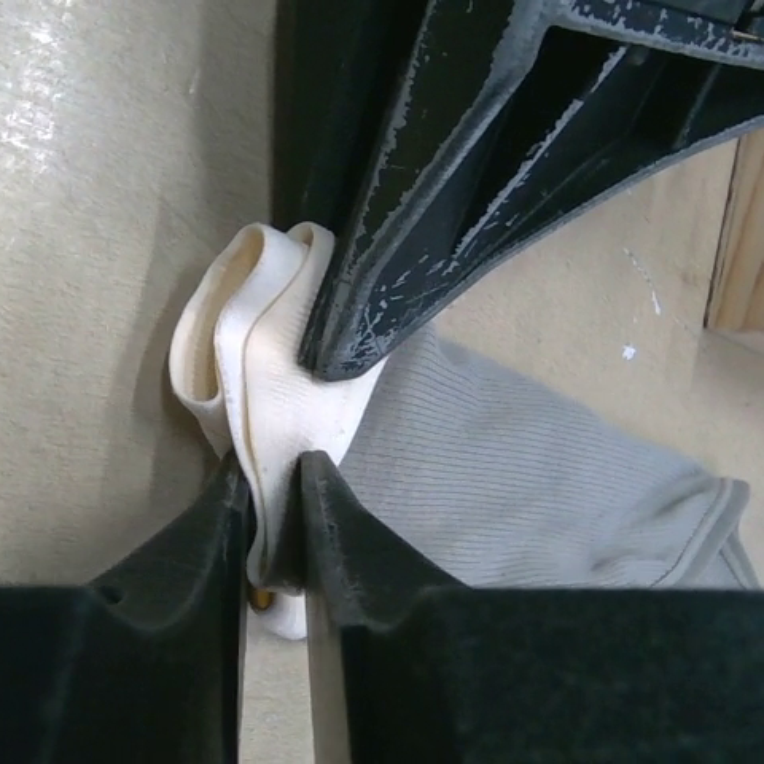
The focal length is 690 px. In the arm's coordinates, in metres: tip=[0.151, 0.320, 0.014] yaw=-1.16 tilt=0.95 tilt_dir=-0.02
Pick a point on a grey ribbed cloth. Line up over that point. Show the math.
Grey ribbed cloth: pixel (530, 497)
Going straight down, the gripper lands at: (250, 456)
Gap right in the picture ≈ 0.093 m
Gap up in the picture ≈ -0.020 m
Picture right, in the arm's axes = (cos(yaw), sin(yaw)) = (cos(-1.16), sin(-1.16)) = (0.399, -0.917)
Picture up, in the arm's axes = (-sin(yaw), cos(yaw)) = (0.917, 0.399)
Move = gap right · picture right + gap up · picture up = 0.093 · (0.399, -0.917) + (-0.020) · (0.917, 0.399) = (0.019, -0.093) m
Goal = tip + move = (0.151, 0.320) + (0.019, -0.093) = (0.170, 0.227) m
Distance to move = √(0.019² + (-0.093)²) = 0.095 m
Lined up before the move (within 0.02 m)? 0.095 ≥ 0.02, so no
